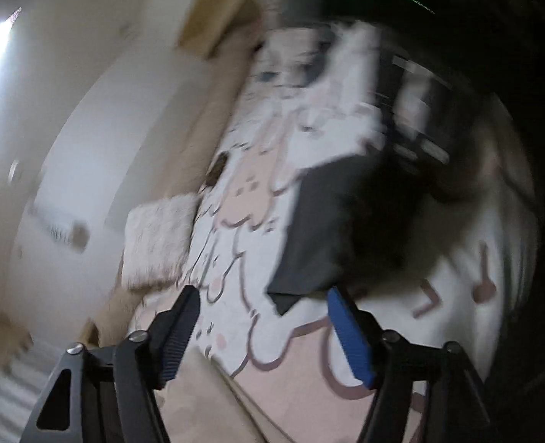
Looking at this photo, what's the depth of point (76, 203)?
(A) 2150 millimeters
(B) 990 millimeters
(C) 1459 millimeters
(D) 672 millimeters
B
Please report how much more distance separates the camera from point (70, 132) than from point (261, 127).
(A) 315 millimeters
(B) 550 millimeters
A
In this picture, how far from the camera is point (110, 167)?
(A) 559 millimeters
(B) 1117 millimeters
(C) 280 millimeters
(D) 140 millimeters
B
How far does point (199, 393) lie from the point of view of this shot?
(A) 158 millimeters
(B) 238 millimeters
B
